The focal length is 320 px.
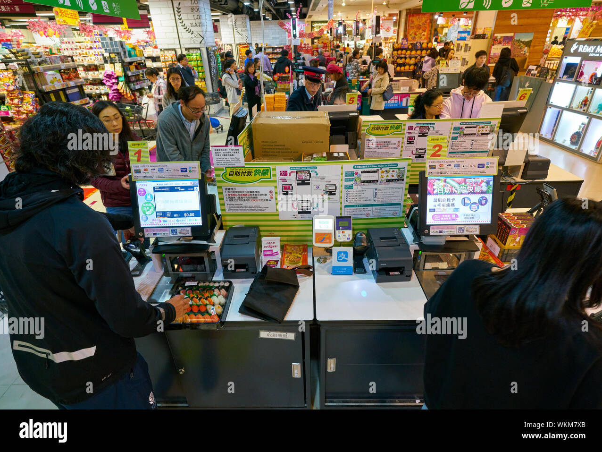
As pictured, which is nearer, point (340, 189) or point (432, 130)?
point (340, 189)

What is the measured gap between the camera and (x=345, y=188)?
222 centimetres

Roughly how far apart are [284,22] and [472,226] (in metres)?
15.5

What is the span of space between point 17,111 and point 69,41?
5.60m

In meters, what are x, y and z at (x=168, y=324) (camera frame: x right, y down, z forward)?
(-0.70, 0.52, 1.69)

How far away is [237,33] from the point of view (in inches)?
641

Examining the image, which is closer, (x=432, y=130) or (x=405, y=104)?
(x=432, y=130)

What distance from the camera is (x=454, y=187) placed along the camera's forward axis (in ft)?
6.45

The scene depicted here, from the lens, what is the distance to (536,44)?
892 cm

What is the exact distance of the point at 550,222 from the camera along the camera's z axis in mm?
892

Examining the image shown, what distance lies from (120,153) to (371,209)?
213cm

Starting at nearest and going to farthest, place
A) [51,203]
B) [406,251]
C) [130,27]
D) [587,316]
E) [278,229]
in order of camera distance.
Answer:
1. [587,316]
2. [51,203]
3. [406,251]
4. [278,229]
5. [130,27]

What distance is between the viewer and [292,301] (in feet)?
6.25

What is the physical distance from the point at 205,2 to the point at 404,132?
912 centimetres

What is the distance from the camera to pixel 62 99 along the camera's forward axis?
6.55 metres

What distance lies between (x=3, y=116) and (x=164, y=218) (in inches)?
263

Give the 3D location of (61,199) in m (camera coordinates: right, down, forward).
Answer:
(-0.84, -0.09, 1.13)

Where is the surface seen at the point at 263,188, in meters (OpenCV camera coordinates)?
(-0.26, -0.26, 2.20)

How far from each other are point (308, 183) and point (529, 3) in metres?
3.24

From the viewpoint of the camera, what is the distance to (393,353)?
1974 millimetres

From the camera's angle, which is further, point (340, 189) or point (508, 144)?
point (508, 144)

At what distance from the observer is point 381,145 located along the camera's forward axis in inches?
117

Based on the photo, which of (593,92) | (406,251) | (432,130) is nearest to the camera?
(406,251)
